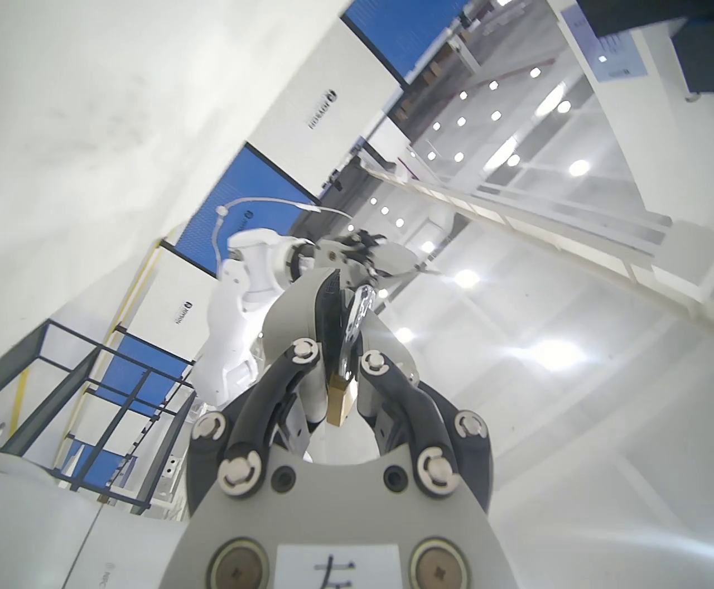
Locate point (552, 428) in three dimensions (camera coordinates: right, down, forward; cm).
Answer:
(438.0, 286.2, 541.7)

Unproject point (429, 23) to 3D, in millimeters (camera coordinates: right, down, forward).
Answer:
(725, -2401, 2190)

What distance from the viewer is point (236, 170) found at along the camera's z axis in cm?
272.3

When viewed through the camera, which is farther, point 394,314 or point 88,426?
point 394,314

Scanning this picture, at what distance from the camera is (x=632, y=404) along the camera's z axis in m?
4.430

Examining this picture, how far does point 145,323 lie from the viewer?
3624 millimetres

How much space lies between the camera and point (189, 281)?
336.3cm

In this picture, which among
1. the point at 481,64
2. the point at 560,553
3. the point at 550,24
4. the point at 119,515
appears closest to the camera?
the point at 119,515

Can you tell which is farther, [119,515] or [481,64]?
[481,64]

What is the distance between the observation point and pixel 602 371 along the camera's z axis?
5.022m

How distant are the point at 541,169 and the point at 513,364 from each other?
19.201 feet

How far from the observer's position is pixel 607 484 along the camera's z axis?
431.9 centimetres

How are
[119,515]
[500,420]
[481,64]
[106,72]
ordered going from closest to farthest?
[106,72] < [119,515] < [500,420] < [481,64]

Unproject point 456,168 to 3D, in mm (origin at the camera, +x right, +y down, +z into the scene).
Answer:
(4237, -4928, 10209)

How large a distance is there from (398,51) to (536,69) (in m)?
10.490

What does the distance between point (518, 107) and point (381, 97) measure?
382.51 inches

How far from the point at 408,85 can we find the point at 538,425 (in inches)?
271.17

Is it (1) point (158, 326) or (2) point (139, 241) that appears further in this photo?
(1) point (158, 326)

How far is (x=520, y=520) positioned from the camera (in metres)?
5.244

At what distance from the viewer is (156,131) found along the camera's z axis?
0.220 meters

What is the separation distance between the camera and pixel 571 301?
595.4 cm

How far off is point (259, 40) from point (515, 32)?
16128 mm

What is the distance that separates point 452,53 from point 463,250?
9.037 metres
